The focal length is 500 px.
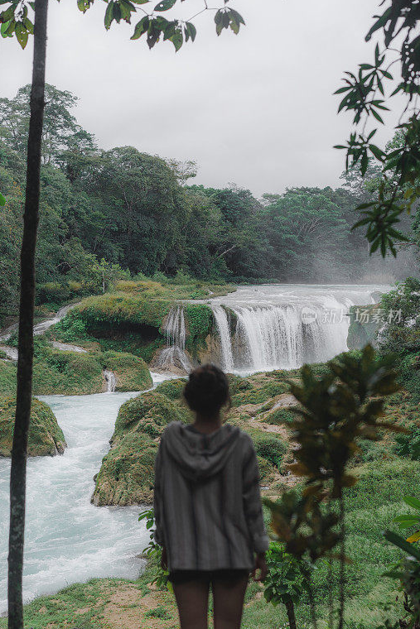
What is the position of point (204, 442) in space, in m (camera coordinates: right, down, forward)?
(-0.02, 0.39, 1.52)

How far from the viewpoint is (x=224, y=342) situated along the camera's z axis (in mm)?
17013

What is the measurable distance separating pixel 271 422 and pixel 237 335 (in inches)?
310

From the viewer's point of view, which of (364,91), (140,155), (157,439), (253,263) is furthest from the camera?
(253,263)

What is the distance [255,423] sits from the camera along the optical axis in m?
9.40

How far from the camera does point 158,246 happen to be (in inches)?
1028

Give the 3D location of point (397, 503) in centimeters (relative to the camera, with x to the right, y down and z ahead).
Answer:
(206, 208, 552)

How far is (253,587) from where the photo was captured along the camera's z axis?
4503mm

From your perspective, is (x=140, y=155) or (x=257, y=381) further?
(x=140, y=155)

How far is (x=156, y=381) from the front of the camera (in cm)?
1508

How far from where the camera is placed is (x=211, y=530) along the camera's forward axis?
1.48m

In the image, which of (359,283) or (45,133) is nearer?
(45,133)

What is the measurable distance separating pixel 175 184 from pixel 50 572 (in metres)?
20.7

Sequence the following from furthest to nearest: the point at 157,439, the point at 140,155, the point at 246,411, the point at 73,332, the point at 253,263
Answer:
the point at 253,263 > the point at 140,155 > the point at 73,332 > the point at 246,411 > the point at 157,439

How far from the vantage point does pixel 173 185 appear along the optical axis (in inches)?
940

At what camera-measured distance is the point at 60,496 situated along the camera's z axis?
7.20 m

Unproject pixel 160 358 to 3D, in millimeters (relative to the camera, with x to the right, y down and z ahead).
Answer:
(-1692, 1508, 17157)

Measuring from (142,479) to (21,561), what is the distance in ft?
17.7

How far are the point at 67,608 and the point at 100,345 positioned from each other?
1358cm

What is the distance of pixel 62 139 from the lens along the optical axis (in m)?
25.8

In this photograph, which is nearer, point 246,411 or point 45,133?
point 246,411

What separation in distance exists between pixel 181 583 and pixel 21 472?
644mm

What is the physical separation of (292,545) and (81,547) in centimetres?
534
